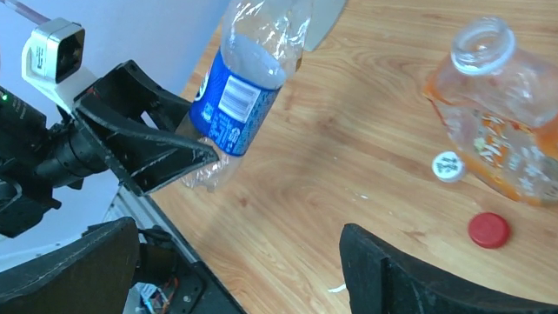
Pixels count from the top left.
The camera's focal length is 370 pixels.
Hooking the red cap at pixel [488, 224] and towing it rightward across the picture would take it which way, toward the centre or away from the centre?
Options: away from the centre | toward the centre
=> away from the centre
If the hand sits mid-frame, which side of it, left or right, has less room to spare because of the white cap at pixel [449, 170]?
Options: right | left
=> right
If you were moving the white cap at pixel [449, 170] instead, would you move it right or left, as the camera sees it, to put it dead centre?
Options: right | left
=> left
